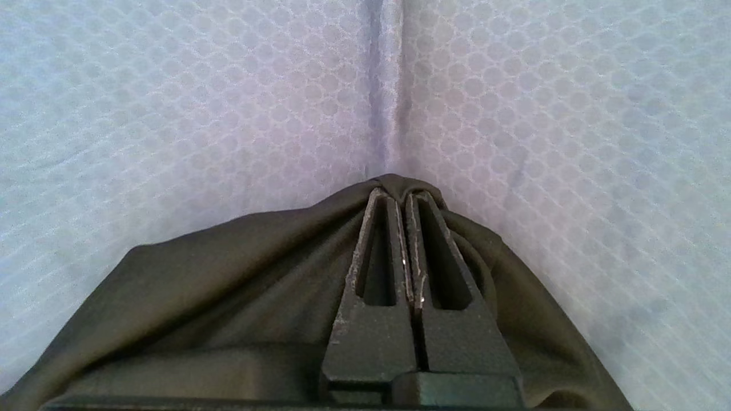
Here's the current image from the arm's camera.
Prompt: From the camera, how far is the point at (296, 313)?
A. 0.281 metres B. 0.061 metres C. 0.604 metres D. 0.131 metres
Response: D

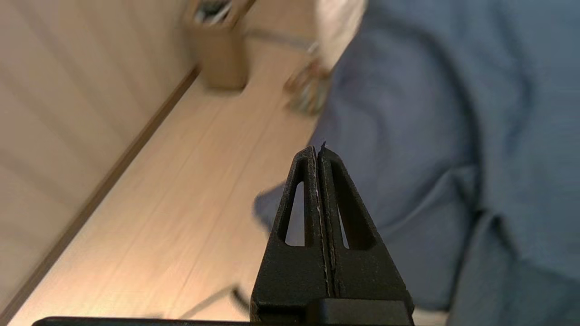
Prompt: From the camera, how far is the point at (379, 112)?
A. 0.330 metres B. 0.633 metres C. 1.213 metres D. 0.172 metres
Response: A

